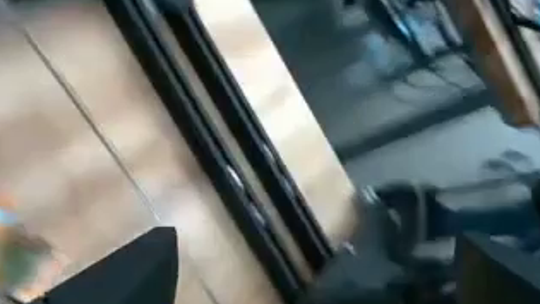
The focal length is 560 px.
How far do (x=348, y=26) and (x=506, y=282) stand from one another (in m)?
2.176

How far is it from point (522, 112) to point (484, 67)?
138mm

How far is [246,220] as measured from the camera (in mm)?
461

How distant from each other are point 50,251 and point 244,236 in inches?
6.79

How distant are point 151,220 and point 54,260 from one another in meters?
0.083

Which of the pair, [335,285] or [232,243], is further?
[335,285]

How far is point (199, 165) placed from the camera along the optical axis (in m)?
0.453

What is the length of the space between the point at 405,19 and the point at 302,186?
1933mm

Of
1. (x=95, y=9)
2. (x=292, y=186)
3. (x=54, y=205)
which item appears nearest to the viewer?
(x=54, y=205)

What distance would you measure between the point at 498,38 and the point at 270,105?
95.1 centimetres

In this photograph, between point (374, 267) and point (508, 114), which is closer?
point (374, 267)

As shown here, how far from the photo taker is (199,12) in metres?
0.501

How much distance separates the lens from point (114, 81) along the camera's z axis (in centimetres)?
41.4

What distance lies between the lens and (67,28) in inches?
15.60

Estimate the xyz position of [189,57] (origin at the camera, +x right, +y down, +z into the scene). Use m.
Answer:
(-0.069, -0.080, 0.477)

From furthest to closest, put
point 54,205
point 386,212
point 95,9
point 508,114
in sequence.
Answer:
point 508,114
point 386,212
point 95,9
point 54,205

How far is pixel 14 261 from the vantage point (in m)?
0.305

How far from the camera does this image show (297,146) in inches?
21.77

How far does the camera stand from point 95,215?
36.6 centimetres

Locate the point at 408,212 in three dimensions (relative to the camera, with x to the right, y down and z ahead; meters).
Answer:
(0.153, 0.066, 0.610)

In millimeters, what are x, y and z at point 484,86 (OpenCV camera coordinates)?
(522, -158, 1348)

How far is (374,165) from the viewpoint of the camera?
188.9cm

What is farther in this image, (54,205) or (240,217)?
(240,217)
